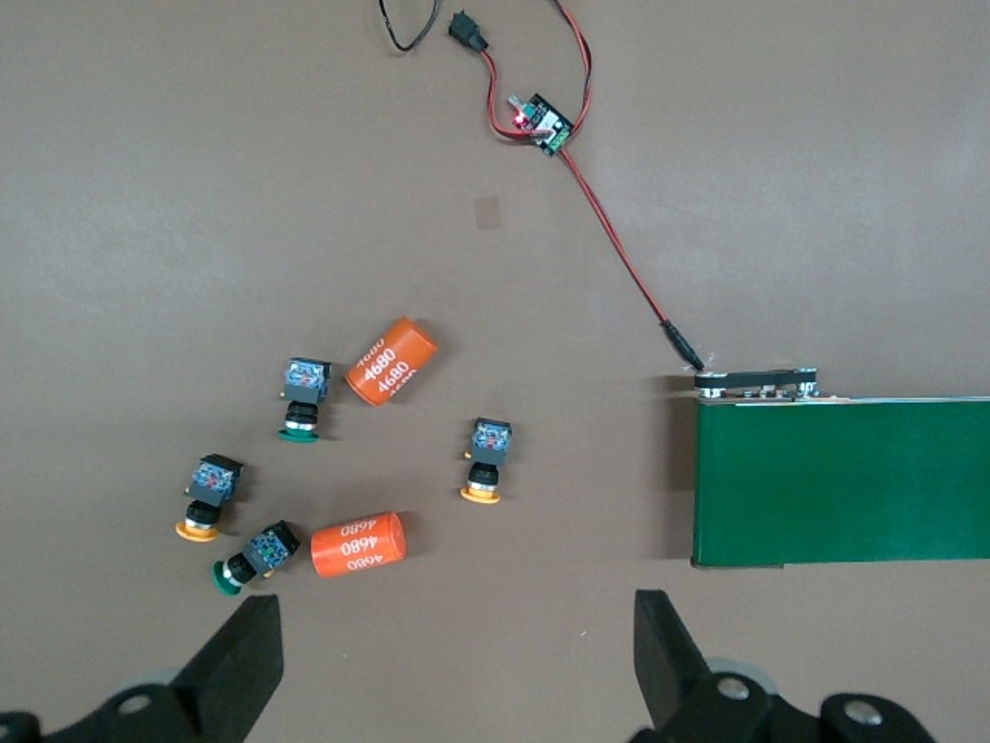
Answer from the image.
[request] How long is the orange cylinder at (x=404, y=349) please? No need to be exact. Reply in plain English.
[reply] At its longest, the orange cylinder at (x=404, y=349) measures roughly 8 cm.
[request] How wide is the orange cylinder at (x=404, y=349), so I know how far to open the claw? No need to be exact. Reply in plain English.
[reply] From the image, the width of the orange cylinder at (x=404, y=349) is estimated at 4 cm.
